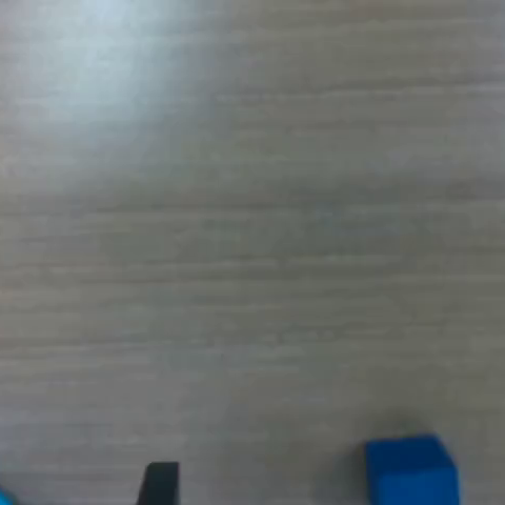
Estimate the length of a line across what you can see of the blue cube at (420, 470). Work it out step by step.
Actual span ≈ 2.7 cm
Endpoints: (367, 470), (456, 470)
Span in the image = 456 − 367 = 89 px
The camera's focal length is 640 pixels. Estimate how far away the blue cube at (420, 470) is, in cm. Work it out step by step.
Distance from the camera = focal length × actual span / span in the image = 640 × 2.7 / 89 = 19.4 cm
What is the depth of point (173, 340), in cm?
22.3
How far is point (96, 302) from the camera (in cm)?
22.2
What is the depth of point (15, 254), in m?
0.221
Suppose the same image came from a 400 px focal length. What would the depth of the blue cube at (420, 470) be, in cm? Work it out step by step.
Distance from the camera = focal length × actual span / span in the image = 400 × 2.7 / 89 = 12.1 cm
